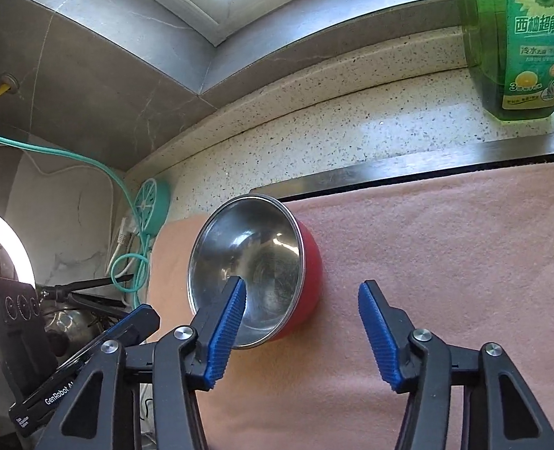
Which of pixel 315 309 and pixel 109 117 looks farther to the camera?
pixel 109 117

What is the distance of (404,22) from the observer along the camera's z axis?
159mm

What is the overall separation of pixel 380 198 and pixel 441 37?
0.559 feet

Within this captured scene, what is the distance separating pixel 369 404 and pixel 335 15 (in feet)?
1.10

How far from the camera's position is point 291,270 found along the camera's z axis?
192 mm

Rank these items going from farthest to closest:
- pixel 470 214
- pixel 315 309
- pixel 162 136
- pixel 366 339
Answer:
pixel 162 136 → pixel 315 309 → pixel 366 339 → pixel 470 214

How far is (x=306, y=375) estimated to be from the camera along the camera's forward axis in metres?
0.18

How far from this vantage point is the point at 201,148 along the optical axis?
1.317 ft

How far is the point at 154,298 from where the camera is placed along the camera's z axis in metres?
0.33

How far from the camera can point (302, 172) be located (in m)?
0.27

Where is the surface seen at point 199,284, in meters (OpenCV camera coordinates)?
(-0.064, 0.049, 0.203)

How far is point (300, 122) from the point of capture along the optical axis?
0.29 metres

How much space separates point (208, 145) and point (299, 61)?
212 mm

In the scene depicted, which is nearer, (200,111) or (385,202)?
(385,202)

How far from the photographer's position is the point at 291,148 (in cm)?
29.0

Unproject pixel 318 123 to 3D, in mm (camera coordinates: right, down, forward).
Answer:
(46, -115, 275)

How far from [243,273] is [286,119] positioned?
0.20 metres

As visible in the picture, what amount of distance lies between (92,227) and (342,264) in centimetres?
53.6

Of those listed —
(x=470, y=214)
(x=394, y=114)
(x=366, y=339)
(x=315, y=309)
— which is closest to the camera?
(x=470, y=214)

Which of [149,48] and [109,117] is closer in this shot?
[149,48]

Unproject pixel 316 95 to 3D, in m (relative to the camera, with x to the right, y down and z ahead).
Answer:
(0.043, -0.148, 0.266)

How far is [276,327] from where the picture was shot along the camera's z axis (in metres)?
0.14

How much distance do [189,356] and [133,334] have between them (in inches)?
3.74
